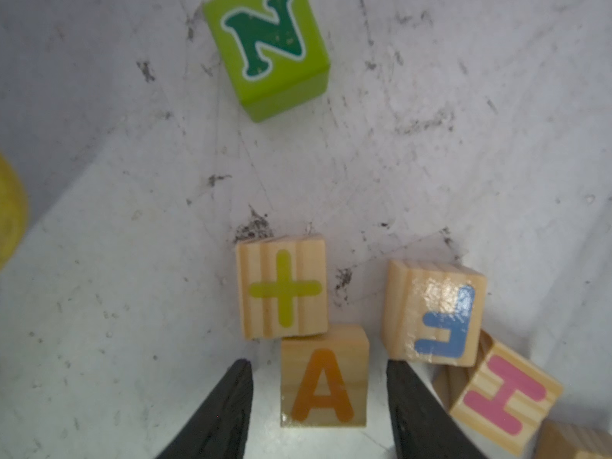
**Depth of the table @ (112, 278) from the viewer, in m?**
0.102 m.

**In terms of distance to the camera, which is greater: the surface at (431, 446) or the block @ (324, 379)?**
The block @ (324, 379).

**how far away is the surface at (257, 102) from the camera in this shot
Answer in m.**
0.079 m.

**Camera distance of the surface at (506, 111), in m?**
0.093 m.

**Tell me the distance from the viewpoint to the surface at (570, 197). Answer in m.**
0.095 m.

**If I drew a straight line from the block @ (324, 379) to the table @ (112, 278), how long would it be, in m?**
0.087 m.

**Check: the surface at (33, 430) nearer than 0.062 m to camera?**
Nope.

